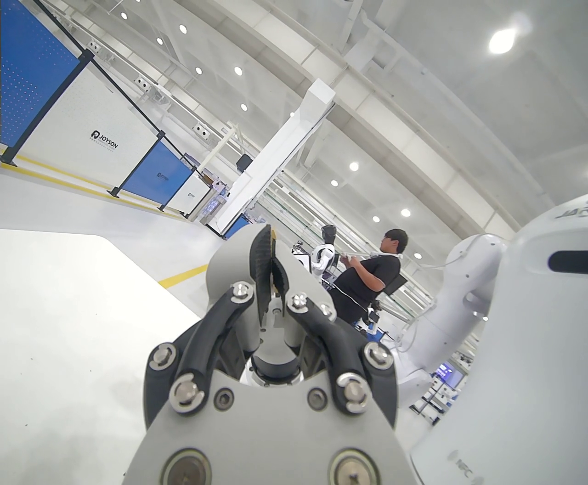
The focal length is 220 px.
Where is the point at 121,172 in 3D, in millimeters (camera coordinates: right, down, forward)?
(-2148, -1004, 2926)

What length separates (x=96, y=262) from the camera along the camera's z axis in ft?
1.623

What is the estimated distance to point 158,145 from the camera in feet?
10.284

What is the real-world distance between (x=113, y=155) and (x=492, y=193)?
224.34 inches

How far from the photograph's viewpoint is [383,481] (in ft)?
0.166

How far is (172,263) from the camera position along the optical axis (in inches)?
101.39

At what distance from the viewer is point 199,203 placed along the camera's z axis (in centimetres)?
551.6

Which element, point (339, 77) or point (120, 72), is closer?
point (339, 77)

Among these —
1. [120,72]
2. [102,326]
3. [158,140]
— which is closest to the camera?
[102,326]

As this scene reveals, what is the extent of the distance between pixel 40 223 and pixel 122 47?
716.4 cm

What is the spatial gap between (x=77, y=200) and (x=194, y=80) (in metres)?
5.631

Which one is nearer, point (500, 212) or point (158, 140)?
point (158, 140)

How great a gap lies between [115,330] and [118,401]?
137 mm

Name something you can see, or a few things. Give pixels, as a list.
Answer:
- key (275, 286)

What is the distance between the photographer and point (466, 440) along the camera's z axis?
18.5 centimetres

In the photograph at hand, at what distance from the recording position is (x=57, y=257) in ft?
1.352

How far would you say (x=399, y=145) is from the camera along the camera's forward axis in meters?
3.609

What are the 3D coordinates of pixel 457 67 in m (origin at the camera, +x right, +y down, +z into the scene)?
(2.128, -2.114, 2.382)
